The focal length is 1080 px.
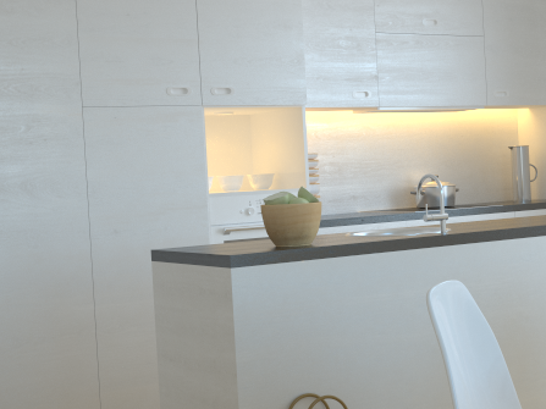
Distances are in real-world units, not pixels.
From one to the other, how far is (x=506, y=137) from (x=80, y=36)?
318 cm

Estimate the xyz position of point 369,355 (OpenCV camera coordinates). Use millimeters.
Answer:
(322, 504, 3583)

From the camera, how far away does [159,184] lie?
5171mm

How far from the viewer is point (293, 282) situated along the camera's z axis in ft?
11.3

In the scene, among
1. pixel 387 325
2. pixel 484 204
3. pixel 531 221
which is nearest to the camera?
pixel 387 325

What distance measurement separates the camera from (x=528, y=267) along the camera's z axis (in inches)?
155

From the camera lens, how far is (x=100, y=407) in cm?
502

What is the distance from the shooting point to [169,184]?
17.0ft

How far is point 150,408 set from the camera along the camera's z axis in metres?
5.14

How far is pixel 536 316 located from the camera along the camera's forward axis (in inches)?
156

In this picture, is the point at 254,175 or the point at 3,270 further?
the point at 254,175

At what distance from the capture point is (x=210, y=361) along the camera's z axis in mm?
3489

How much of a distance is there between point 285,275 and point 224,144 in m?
2.65

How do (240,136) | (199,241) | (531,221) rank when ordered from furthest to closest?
(240,136)
(199,241)
(531,221)

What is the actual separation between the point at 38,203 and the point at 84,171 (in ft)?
0.85

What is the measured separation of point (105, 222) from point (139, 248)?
21 cm

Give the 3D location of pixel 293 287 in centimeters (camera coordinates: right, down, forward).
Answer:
(7, 26, 344)

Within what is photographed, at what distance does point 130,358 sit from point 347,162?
6.48 feet

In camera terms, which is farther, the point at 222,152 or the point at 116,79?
the point at 222,152

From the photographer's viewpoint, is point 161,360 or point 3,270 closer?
point 161,360

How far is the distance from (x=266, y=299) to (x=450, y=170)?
363cm

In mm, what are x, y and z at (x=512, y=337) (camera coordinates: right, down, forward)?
(875, 487, 3900)

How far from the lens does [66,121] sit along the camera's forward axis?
195 inches
